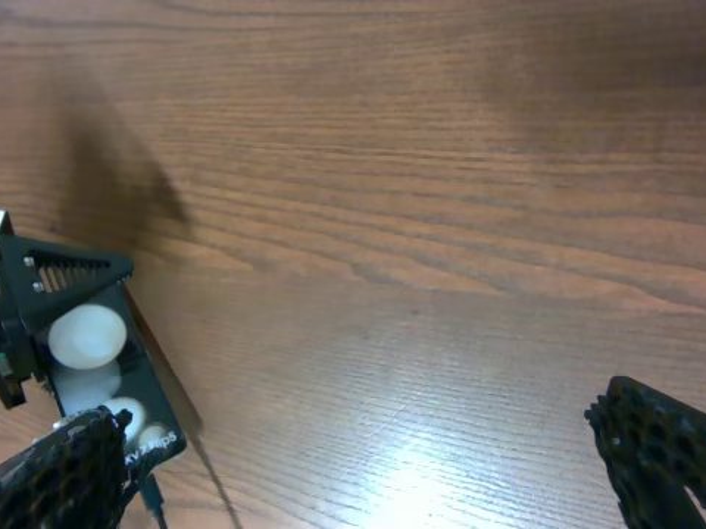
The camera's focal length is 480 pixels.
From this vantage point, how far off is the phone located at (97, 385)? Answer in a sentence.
It's about 13.4 inches away.
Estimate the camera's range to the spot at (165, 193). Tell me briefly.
Roughly 15.7 inches from the viewpoint.
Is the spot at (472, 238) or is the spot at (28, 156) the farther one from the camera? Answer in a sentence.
The spot at (28, 156) is the more distant one.
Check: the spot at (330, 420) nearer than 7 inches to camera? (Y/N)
N
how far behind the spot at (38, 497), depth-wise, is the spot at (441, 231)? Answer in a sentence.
The spot at (441, 231) sits 9.5 inches further back.
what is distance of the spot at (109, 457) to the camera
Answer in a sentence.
It's 3.7 inches away.
